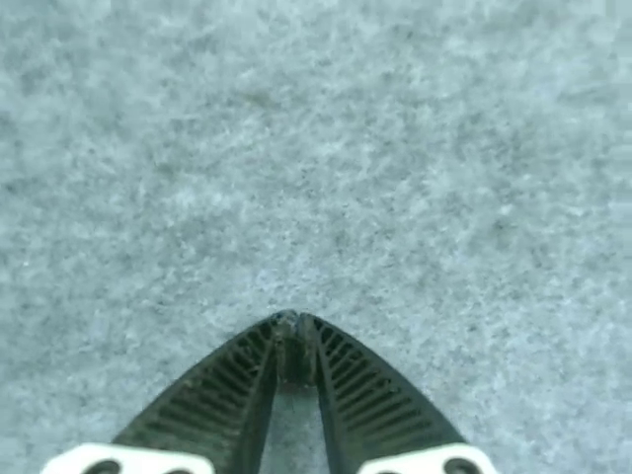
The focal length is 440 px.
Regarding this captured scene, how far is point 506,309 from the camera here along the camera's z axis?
119 millimetres

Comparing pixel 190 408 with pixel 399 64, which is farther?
pixel 399 64

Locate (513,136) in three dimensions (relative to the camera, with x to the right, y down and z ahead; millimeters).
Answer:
(49, -27, 118)

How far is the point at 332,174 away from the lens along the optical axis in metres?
0.118

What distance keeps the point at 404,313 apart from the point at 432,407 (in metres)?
0.034

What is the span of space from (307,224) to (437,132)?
42 millimetres

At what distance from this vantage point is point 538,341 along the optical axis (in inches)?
4.69

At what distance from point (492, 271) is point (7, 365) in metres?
0.131

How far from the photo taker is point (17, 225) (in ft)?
0.385

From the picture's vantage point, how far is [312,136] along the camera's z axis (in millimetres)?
118

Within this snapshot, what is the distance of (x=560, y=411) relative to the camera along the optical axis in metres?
0.119

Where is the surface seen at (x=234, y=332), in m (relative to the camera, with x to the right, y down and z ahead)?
(-0.025, 0.025, 0.119)

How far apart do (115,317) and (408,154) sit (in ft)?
0.291

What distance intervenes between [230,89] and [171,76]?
0.051 ft

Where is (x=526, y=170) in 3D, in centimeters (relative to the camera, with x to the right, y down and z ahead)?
(5.2, -1.8, 11.8)

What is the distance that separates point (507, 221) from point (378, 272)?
0.036 metres

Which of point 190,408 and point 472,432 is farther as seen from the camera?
point 472,432

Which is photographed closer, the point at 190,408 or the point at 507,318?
the point at 190,408

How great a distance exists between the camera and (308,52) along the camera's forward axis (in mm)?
117

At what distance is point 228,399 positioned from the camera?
0.088 m

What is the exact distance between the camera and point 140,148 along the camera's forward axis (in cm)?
11.7
